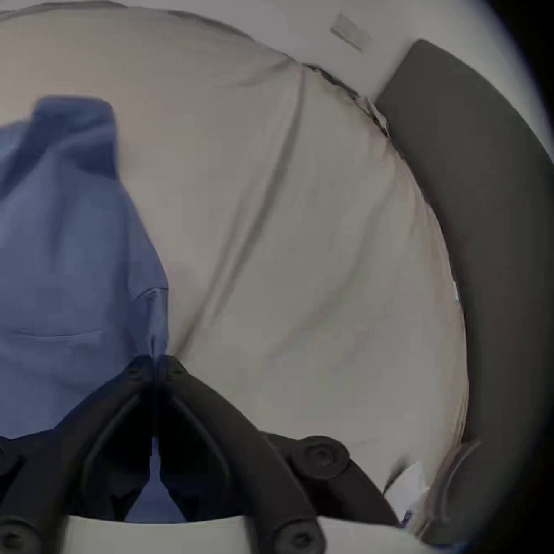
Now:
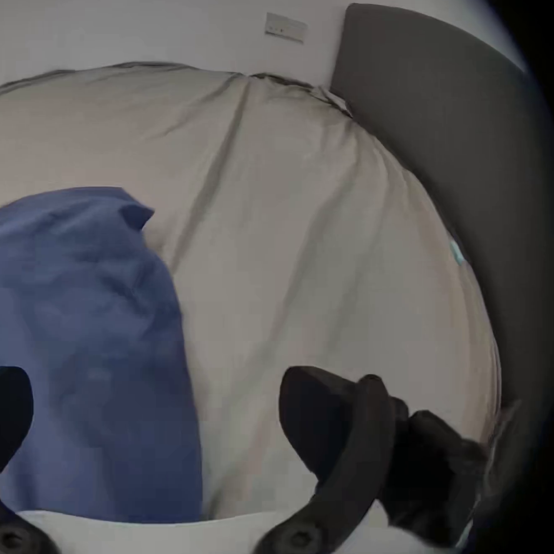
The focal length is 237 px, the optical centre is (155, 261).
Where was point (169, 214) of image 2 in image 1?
[257, 162]
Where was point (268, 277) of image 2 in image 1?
[340, 253]
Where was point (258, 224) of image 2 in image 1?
[330, 201]
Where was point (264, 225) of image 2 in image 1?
[334, 203]
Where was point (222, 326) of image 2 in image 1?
[309, 288]
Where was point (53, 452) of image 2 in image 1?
hidden
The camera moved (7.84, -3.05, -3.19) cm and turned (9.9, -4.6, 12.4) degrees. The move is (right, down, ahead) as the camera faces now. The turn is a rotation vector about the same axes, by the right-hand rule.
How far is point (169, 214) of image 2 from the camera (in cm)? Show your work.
Match in image 1: (257, 162)
Lens distortion: too large to triangulate
Estimated depth ≈ 23.4 cm
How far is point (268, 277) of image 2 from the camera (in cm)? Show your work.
Match in image 1: (340, 253)
Lens distortion: too large to triangulate
Estimated depth ≈ 19.1 cm
